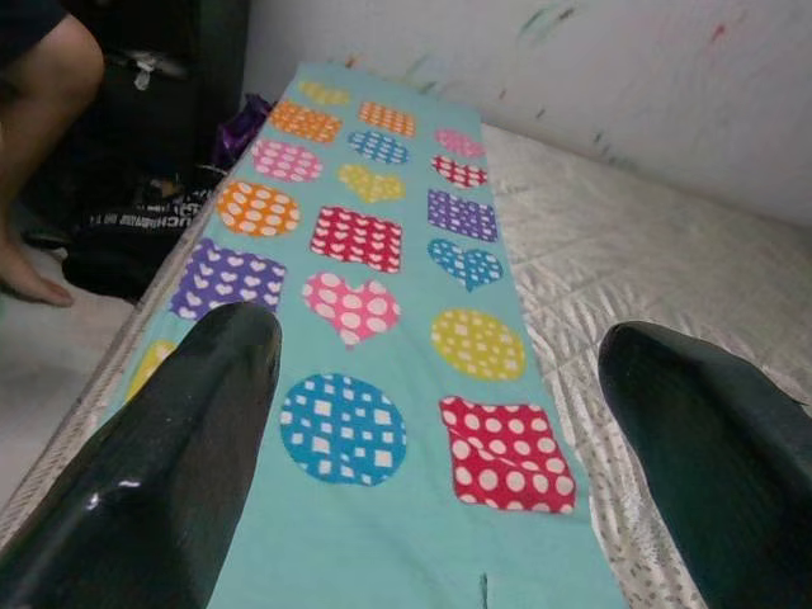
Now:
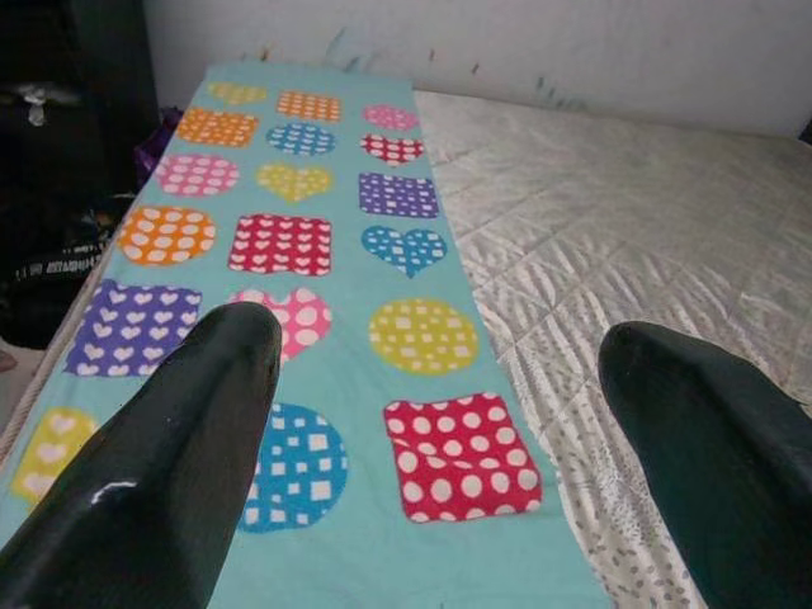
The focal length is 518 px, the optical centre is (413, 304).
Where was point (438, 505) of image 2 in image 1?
[484, 492]
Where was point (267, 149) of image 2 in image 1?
[348, 150]
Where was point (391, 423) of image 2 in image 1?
[446, 414]
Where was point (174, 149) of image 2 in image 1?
[267, 134]
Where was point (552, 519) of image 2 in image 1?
[581, 525]
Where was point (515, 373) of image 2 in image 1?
[556, 394]
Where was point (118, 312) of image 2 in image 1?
[214, 269]
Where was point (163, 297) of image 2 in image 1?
[252, 264]
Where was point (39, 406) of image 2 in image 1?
[147, 336]
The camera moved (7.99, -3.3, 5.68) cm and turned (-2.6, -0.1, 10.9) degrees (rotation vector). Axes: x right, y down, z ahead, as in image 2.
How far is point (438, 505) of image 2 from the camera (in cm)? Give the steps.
In image 1: (484, 492)
Lens distortion: small
Without the rotation = (484, 492) rotated by (2.6, 0.1, -10.9) degrees = (515, 449)
Shift in x = 515 − 438 = 77 px
Pixels from centre = 515 − 413 = 102 px
Depth = (focal length × move right − pixels from centre × move ahead) ÷ shift = (518 × 7.99 − 102 × 5.68) ÷ 77 = (4138.82 − 579.36) ÷ 77 = 3559.46 ÷ 77 = 46.2 cm
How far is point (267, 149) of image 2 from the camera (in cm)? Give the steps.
In image 1: (348, 150)
Lens distortion: small
Without the rotation = (348, 150) rotated by (2.6, 0.1, -10.9) degrees = (317, 140)
Shift in x = 317 − 267 = 50 px
Pixels from centre = 317 − 413 = -96 px
Depth = (focal length × move right − pixels from centre × move ahead) ÷ shift = (518 × 7.99 − (-96) × 5.68) ÷ 50 = (4138.82 − (-545.28)) ÷ 50 = 4684.1 ÷ 50 = 93.7 cm
